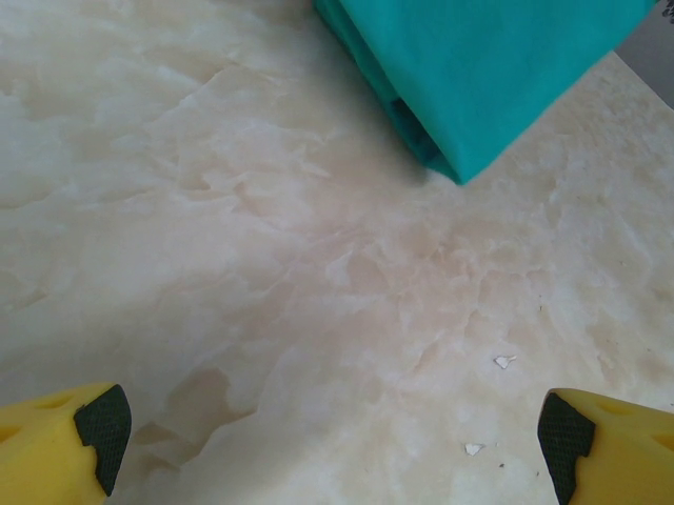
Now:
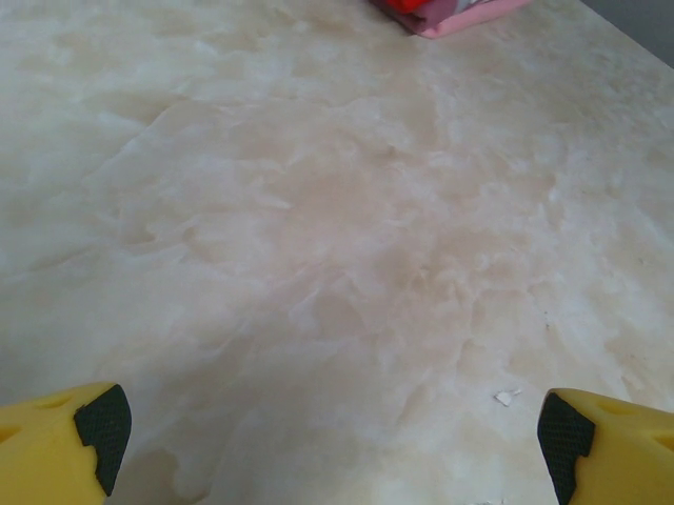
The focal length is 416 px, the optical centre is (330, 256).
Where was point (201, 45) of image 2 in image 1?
[251, 16]
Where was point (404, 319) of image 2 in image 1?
[423, 286]
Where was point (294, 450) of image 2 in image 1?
[327, 383]
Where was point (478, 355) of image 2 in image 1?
[483, 323]
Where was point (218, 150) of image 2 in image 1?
[266, 116]
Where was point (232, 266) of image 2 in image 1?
[277, 221]
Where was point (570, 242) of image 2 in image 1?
[564, 239]
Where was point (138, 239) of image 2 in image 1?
[195, 186]
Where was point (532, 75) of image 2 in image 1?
hidden
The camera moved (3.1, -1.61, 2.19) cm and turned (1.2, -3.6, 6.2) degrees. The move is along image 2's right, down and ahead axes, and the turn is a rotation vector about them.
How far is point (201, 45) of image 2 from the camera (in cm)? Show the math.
Match in image 1: (251, 16)
Lens distortion: small
Without the rotation = (251, 16) rotated by (-1.2, 3.6, -6.2) degrees = (254, 38)
Parallax in x = 254 - 201 = 53 px
Pixels from centre = 254 - 330 = -76 px
Depth = (focal length * move right - pixels from centre * move ahead) / parallax = (416 * 3.1 - (-76) * 2.19) / 53 = (1289.6 - (-166.44)) / 53 = 1456.04 / 53 = 27.5 cm
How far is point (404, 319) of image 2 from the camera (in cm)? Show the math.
Match in image 1: (423, 286)
Lens distortion: small
Without the rotation = (423, 286) rotated by (-1.2, 3.6, -6.2) degrees = (454, 283)
Parallax in x = 454 - 404 = 50 px
Pixels from centre = 454 - 330 = 124 px
Depth = (focal length * move right - pixels from centre * move ahead) / parallax = (416 * 3.1 - 124 * 2.19) / 50 = (1289.6 - 271.56) / 50 = 1018.04 / 50 = 20.4 cm
